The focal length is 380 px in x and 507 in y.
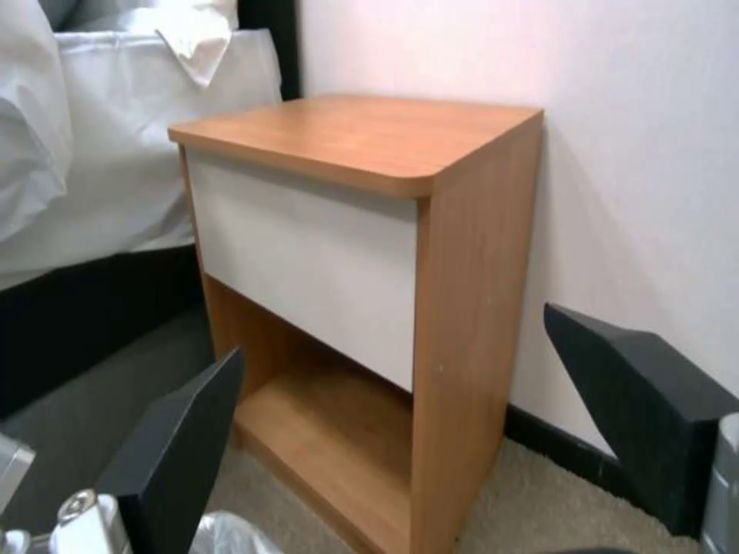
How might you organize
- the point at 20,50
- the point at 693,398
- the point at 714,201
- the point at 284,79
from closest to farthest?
the point at 693,398, the point at 20,50, the point at 714,201, the point at 284,79

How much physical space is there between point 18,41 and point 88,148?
12.2 cm

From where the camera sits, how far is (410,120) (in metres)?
0.468

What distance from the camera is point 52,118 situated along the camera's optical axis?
384mm

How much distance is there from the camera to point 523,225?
20.70 inches

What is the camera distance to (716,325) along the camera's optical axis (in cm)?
46.6

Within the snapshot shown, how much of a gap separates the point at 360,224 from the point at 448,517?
13.58 inches

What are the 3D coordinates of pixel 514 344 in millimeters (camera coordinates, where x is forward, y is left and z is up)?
(626, -242, -82)

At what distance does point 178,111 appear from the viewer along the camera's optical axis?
557mm

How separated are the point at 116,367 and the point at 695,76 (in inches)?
32.60

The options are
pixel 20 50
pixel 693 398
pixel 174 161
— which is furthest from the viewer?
pixel 174 161

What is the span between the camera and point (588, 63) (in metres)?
0.468

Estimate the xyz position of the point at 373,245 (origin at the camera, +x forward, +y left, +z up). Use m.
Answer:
(0.337, -0.003, 0.022)

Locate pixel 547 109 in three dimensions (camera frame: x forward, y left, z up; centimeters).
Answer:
(51.2, -24.5, 17.5)

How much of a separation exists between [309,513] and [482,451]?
28.7cm

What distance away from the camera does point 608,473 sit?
24.23 inches

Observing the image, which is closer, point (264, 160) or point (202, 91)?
point (264, 160)

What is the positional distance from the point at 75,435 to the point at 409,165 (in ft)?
1.917

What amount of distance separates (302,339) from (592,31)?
623 millimetres

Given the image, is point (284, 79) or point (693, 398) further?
point (284, 79)

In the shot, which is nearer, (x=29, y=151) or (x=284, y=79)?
(x=29, y=151)

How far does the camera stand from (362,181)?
296 millimetres

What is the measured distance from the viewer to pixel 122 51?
50.1cm
